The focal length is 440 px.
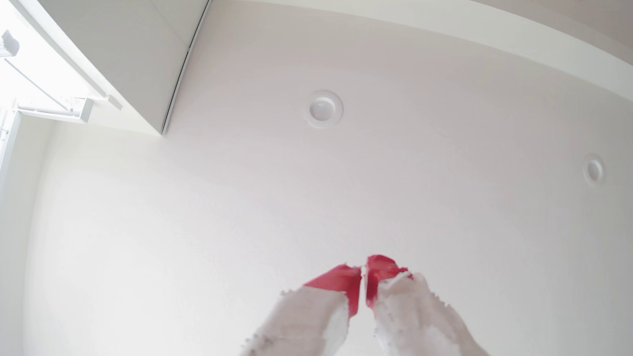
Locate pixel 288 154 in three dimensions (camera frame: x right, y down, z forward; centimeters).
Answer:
(-8.0, -6.6, 126.4)

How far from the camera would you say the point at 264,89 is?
1.301m

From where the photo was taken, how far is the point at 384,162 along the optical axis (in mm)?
1237

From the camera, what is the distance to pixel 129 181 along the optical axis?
51.36 inches

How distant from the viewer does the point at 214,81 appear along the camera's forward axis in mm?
1321

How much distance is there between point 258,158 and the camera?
1.271 metres

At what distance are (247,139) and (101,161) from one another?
0.531 metres

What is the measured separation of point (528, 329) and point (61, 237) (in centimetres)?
158.6

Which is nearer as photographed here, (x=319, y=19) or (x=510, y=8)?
(x=510, y=8)

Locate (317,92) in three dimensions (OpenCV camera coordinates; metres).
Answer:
(0.003, -0.254, 1.285)

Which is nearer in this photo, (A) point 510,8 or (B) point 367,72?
(A) point 510,8

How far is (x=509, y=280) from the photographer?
1153 mm

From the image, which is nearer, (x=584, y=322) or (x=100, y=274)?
(x=584, y=322)

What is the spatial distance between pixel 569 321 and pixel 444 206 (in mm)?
585

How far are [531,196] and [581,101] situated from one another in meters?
0.407

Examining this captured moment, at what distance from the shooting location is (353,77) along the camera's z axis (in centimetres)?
128.3

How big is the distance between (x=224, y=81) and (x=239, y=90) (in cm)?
6.2

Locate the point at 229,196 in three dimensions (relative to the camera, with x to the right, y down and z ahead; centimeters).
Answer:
(-25.1, 5.4, 126.2)

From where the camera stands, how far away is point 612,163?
117.4 cm

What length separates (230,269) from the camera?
1229 millimetres

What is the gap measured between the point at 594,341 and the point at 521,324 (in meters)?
0.332
